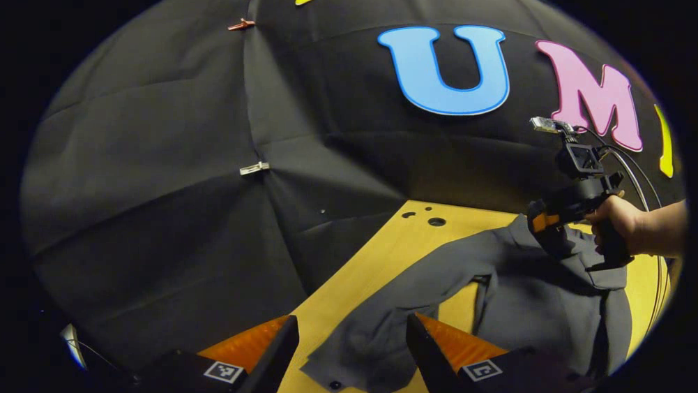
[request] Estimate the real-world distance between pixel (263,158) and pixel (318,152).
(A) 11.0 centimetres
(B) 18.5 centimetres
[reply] (B)
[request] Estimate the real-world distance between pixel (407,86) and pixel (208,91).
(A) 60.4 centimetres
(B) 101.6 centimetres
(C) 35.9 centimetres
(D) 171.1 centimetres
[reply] (A)
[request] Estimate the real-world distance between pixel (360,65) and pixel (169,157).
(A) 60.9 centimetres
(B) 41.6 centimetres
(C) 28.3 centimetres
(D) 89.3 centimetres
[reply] (A)
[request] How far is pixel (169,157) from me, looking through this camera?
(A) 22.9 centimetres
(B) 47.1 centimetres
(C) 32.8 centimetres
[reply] (B)
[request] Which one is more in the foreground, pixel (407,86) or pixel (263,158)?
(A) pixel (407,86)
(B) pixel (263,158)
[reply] (A)
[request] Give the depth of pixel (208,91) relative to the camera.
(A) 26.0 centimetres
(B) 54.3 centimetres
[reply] (B)
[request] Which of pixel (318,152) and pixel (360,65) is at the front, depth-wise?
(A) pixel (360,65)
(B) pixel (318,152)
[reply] (A)
